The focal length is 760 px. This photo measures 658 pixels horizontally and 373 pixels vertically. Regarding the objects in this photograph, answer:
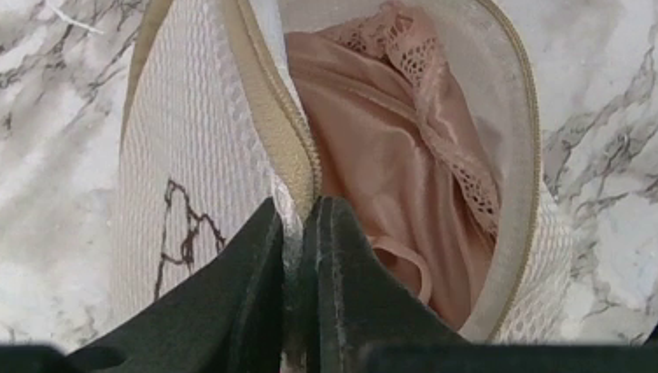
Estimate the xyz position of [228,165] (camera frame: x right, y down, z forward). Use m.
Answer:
(-0.022, -0.005, 0.168)

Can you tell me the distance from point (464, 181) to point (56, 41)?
22.6 cm

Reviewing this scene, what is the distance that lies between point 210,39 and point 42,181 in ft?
0.61

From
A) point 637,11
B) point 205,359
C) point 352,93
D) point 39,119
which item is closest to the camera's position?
point 205,359

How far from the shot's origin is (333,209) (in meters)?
0.13

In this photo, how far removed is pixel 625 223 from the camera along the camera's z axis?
0.37 m

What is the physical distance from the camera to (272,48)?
0.17m

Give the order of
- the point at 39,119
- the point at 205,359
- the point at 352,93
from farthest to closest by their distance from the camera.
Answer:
the point at 39,119 > the point at 352,93 > the point at 205,359

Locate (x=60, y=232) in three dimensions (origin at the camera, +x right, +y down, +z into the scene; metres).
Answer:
(-0.118, 0.020, 0.338)

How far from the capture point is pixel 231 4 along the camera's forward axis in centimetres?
18.3

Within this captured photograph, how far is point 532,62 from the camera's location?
1.253 feet

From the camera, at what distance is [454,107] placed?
0.725ft

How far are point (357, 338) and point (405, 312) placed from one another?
0.01 meters

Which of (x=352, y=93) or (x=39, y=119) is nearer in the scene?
(x=352, y=93)

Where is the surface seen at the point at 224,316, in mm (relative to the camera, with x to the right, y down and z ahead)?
(-12, 15, 88)

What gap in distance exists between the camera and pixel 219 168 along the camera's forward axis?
0.17 metres

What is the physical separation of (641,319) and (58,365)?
367 millimetres

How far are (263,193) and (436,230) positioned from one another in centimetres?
8.6

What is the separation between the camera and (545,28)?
0.39m

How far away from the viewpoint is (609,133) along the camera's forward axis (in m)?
0.38

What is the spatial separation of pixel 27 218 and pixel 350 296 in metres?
0.28

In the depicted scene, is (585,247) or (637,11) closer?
(585,247)
